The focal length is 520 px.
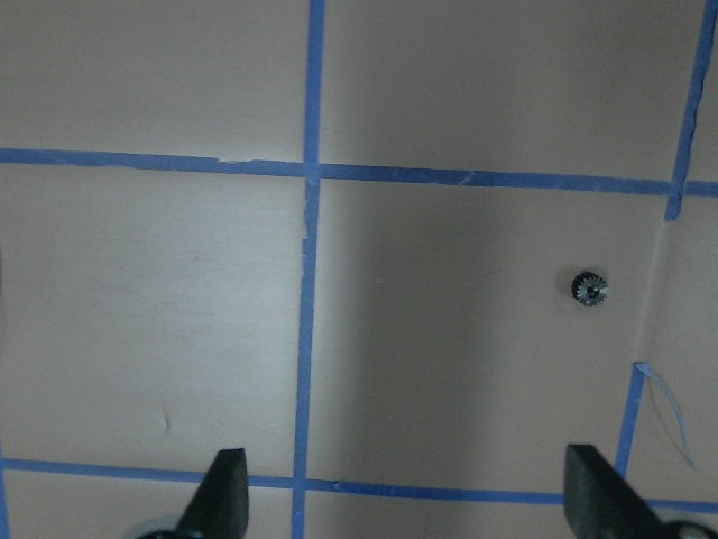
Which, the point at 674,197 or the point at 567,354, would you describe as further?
the point at 567,354

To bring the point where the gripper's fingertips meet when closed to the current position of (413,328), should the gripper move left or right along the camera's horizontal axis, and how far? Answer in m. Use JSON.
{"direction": "right", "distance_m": 0.024}

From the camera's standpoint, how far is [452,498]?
402mm

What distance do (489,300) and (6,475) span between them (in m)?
0.403

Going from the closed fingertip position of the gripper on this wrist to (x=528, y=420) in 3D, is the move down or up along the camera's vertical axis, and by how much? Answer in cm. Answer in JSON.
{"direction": "down", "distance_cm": 5.2}

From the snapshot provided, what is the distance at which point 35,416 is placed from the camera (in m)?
0.400

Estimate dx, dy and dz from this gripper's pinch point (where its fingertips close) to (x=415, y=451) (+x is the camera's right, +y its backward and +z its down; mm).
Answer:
(28, -234, 79)

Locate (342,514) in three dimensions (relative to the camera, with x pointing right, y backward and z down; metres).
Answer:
(-0.015, -0.409, 0.191)

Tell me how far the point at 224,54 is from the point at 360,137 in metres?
0.101

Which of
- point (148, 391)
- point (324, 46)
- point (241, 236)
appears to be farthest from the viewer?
point (148, 391)

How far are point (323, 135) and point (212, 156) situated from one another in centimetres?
7.6

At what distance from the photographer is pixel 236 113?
13.46 inches

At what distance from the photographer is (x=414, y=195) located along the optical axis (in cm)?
35.0

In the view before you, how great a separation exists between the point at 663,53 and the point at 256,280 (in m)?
0.302

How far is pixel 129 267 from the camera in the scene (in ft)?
1.212

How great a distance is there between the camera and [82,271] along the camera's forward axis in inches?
14.62

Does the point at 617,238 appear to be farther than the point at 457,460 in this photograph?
No

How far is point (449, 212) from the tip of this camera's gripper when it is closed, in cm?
21.9

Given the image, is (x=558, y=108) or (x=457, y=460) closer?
(x=558, y=108)

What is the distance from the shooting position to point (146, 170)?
1.157 feet

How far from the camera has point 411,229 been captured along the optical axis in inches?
13.97

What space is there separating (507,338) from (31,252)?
34.4 cm

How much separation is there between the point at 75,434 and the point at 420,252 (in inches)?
11.80

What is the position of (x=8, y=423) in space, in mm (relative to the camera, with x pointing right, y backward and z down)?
(-275, -403, 118)

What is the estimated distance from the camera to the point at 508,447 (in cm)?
39.0

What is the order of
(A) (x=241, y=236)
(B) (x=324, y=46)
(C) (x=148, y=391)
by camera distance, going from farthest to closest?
(C) (x=148, y=391)
(A) (x=241, y=236)
(B) (x=324, y=46)

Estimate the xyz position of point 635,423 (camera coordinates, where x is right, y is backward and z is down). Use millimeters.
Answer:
(201, -382, 112)
